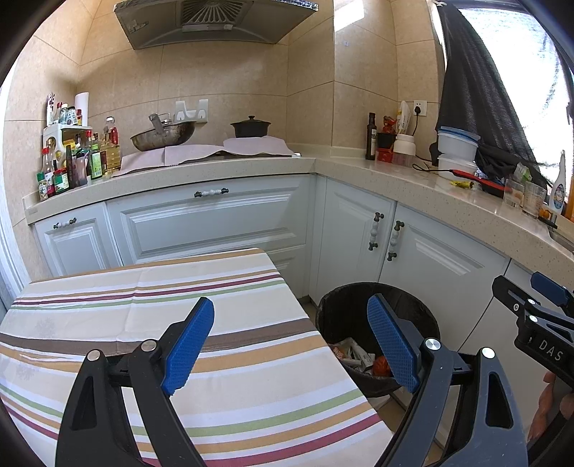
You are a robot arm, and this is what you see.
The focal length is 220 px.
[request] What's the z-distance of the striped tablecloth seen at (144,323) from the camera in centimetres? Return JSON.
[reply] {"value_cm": 27.6}
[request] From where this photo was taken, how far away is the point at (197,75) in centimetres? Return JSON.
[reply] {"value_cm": 88.6}
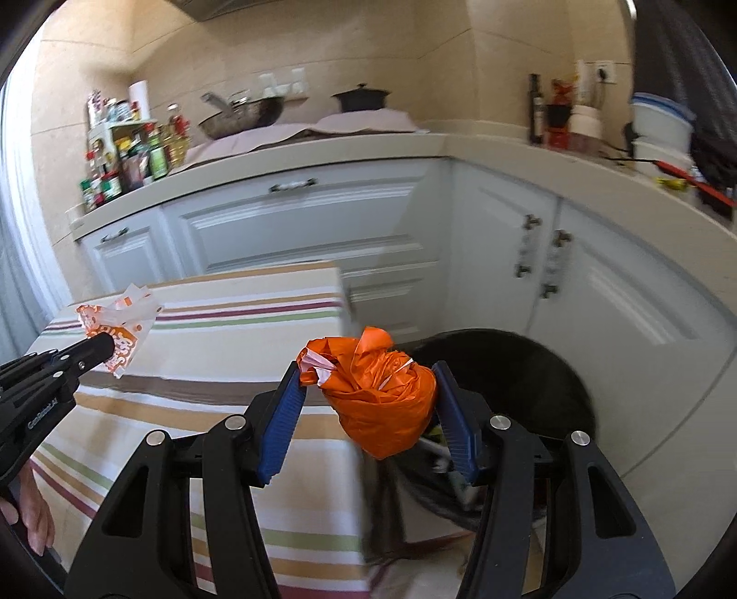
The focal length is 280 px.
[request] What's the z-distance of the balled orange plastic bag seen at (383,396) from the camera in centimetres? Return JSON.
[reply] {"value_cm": 8.9}
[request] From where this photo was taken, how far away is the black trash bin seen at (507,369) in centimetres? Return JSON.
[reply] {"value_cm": 38.2}
